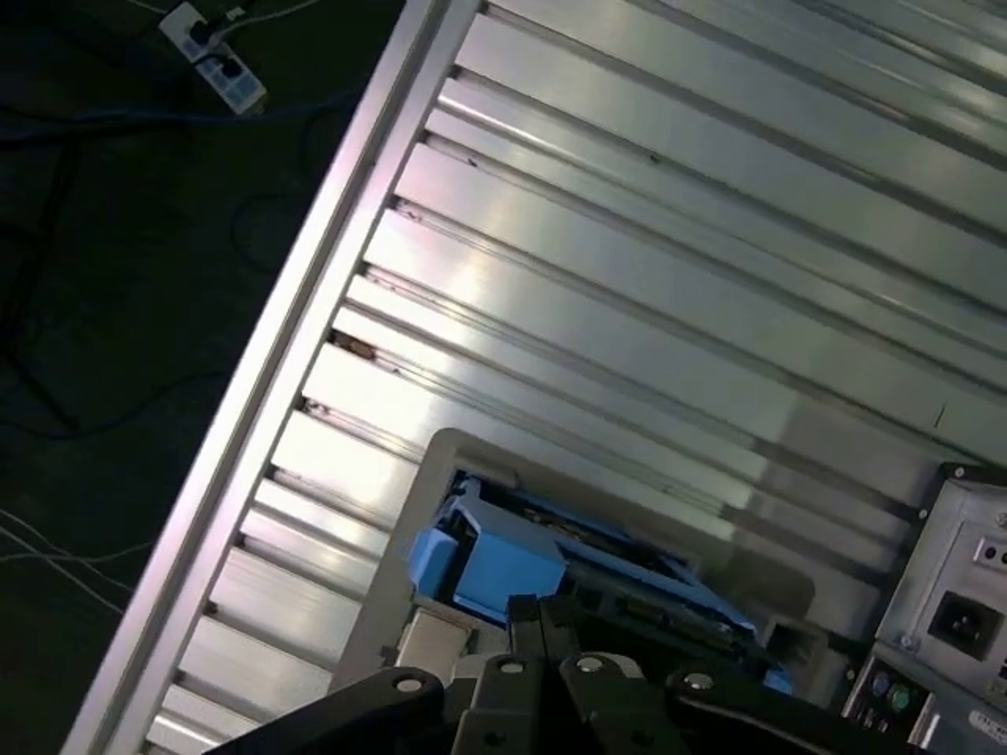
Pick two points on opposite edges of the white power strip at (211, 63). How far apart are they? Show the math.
True size ~ 7.4 cm
Edge pixels: (200, 74), (229, 48)
Size in pixels = sqrt((229 - 200)**2 + (74 - 48)**2) = 39 px
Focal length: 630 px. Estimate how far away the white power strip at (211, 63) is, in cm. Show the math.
Distance = focal length * true size / size in pixels = 630 * 7.4 / 39 = 119.5 cm
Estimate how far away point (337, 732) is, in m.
0.094
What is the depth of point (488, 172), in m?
0.345
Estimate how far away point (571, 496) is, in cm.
32.8
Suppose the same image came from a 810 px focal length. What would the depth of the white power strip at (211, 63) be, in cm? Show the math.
Distance = focal length * true size / size in pixels = 810 * 7.4 / 39 = 153.7 cm
